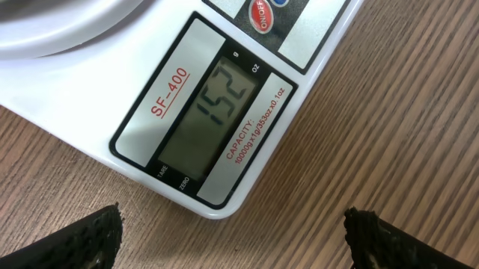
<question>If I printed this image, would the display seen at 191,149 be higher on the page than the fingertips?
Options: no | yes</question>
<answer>yes</answer>
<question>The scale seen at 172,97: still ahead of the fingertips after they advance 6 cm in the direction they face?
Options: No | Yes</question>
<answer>No</answer>
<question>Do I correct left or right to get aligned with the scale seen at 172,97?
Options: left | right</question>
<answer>left</answer>
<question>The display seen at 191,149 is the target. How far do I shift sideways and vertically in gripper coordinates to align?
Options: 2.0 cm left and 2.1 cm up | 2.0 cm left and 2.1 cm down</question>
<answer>2.0 cm left and 2.1 cm up</answer>
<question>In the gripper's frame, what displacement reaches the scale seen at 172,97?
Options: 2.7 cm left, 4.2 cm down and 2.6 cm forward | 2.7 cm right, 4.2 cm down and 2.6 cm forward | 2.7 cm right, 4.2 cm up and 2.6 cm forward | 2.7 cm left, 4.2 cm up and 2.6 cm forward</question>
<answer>2.7 cm left, 4.2 cm up and 2.6 cm forward</answer>
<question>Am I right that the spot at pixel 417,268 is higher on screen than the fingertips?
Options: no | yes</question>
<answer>no</answer>
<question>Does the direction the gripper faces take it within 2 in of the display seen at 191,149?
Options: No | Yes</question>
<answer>Yes</answer>
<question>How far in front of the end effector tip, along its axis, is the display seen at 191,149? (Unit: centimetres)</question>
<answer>2.0 cm.</answer>
